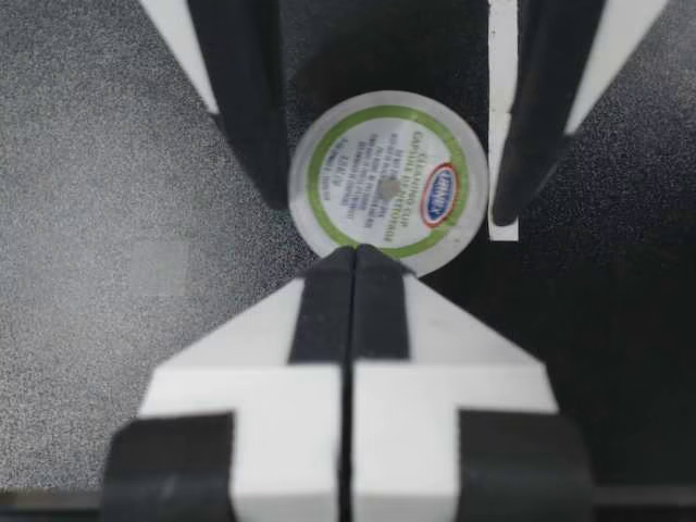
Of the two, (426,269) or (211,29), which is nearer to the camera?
(211,29)

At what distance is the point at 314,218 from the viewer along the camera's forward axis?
0.588 feet

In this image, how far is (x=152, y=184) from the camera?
0.733ft

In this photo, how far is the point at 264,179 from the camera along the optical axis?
0.506ft

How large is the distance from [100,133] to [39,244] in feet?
0.136

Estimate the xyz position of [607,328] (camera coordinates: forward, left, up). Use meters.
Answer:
(0.200, -0.076, -0.017)

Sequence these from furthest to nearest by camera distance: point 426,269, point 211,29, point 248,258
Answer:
1. point 248,258
2. point 426,269
3. point 211,29

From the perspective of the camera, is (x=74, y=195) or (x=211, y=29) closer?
(x=211, y=29)

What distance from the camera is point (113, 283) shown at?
0.711ft

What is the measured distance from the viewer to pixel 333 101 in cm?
22.3

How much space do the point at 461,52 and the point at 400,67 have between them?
0.067ft

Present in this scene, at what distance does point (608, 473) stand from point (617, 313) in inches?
1.78

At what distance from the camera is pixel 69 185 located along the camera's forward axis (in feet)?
0.742

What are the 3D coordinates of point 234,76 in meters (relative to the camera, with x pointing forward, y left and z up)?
(0.130, 0.021, 0.037)

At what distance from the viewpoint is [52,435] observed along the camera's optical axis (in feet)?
0.677

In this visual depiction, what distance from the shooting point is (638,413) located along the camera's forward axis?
0.636 feet

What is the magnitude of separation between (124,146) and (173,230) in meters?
0.035

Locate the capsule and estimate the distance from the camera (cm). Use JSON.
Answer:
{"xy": [385, 185], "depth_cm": 18.0}
